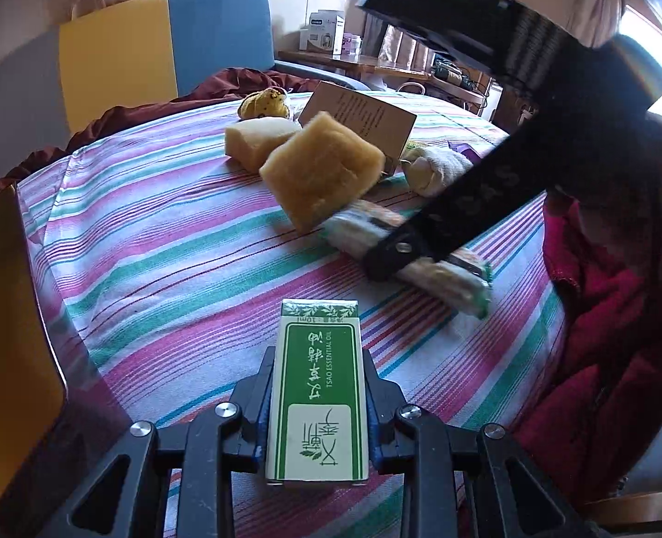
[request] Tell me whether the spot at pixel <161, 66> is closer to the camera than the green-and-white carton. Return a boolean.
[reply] False
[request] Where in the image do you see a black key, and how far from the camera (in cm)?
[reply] I don't see any black key in this image.
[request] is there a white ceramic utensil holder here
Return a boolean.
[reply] False
